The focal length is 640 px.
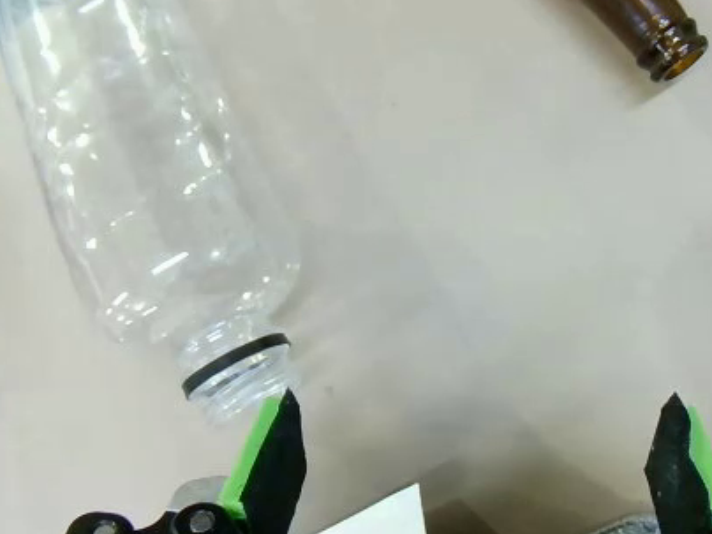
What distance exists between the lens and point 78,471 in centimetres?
28.4

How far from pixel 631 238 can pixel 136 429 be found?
0.227 metres

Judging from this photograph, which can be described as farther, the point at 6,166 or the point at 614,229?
the point at 6,166

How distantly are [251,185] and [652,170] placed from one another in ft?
0.538

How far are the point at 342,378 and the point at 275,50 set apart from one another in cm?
14.4

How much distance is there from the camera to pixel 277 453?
0.417 feet

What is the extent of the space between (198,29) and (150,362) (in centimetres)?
15.5

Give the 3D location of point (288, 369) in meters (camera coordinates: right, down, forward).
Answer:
(-0.028, 0.041, 0.256)

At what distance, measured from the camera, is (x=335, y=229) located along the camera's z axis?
257mm

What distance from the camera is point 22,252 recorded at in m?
0.302

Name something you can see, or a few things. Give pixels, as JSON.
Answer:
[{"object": "clear plastic bottle", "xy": [148, 166]}]

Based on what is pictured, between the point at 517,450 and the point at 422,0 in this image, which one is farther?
the point at 422,0

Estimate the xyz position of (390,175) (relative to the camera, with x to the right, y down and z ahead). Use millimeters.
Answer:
(13, -36, 253)

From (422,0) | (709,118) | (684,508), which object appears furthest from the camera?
(422,0)

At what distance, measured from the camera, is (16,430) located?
297 millimetres

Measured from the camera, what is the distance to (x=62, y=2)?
24.2 cm

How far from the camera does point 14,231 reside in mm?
305

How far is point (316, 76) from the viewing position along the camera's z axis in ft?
0.870
